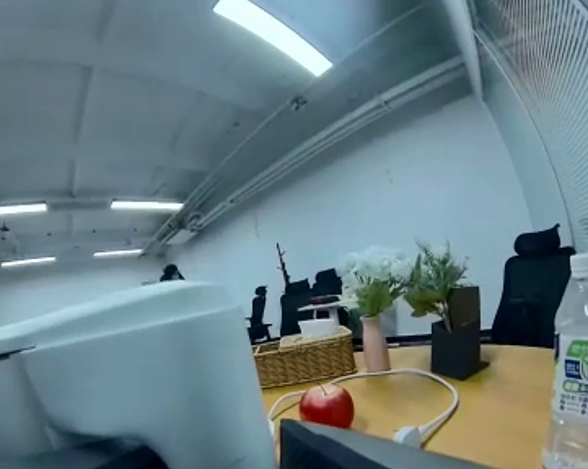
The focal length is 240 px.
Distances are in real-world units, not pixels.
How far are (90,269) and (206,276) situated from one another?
289.4cm

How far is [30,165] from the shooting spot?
249.5 centimetres

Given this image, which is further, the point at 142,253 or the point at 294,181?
the point at 142,253

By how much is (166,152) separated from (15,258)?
4.28m

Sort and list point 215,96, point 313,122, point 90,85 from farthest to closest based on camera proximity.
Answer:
point 313,122 > point 215,96 > point 90,85

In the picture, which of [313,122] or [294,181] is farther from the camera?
[294,181]

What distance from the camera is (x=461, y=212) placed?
2644mm

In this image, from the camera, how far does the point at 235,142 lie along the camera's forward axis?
4.44m

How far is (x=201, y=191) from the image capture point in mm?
4264

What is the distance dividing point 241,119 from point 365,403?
14.100 ft

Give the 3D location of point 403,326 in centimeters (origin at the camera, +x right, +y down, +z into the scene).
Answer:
(146.0, 112.4, 302.7)

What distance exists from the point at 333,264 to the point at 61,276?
575.0 cm

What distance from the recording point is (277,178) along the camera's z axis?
4.07 meters

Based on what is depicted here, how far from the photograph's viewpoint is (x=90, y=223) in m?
4.42

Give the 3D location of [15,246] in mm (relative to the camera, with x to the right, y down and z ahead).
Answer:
(-5821, -151, 3274)

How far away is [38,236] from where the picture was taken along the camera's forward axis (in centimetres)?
384.5

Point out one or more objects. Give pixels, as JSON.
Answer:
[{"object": "white handle", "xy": [204, 433]}]

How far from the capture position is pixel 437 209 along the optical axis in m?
2.83
